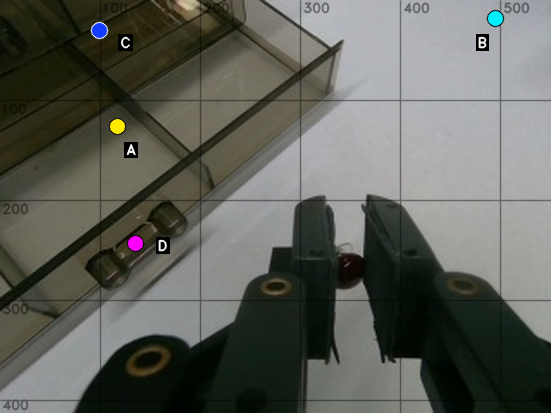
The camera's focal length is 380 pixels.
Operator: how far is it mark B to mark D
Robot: 0.230 m
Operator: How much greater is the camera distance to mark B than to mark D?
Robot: 0.078 m
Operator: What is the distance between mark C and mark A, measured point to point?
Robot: 0.040 m
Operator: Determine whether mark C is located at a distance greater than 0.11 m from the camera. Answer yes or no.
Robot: yes
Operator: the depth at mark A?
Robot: 0.174 m
